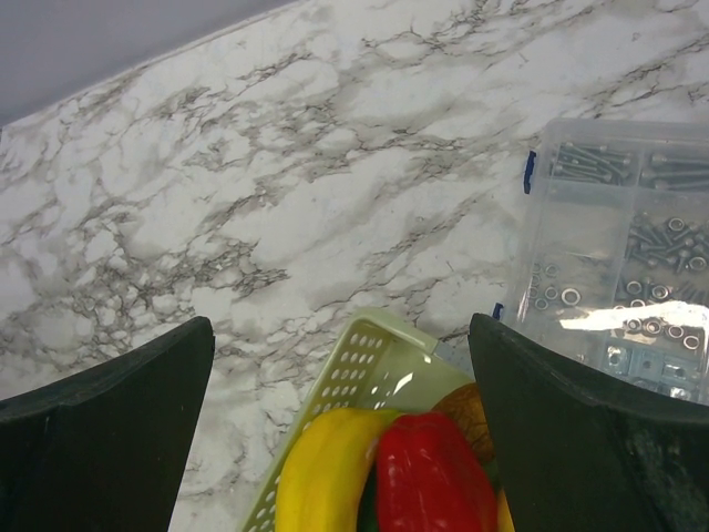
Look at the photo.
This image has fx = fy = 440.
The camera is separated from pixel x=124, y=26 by 54.5 cm.
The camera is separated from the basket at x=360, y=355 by 34.2 cm.
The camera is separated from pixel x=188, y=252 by 49.4 cm.
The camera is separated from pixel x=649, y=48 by 34.7 cm.
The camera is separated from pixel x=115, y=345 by 51.1 cm.
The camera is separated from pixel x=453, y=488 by 24.5 cm.
